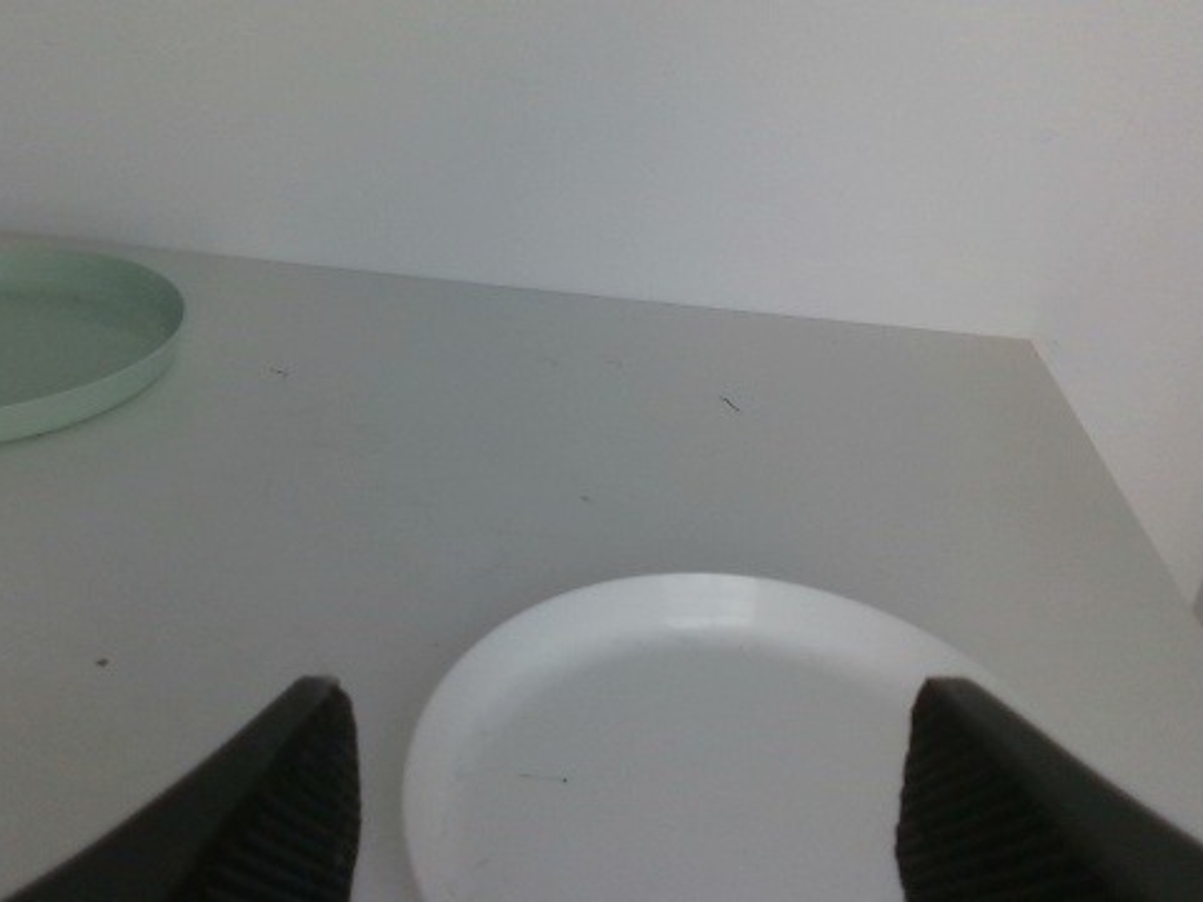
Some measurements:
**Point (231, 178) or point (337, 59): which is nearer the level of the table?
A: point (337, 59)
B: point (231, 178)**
B

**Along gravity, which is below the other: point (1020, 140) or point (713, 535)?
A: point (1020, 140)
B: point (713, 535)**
B

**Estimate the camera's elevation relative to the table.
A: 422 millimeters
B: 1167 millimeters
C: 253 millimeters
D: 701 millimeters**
C

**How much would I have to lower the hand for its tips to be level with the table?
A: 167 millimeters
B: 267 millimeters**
A

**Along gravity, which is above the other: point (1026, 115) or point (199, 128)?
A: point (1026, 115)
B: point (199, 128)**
A

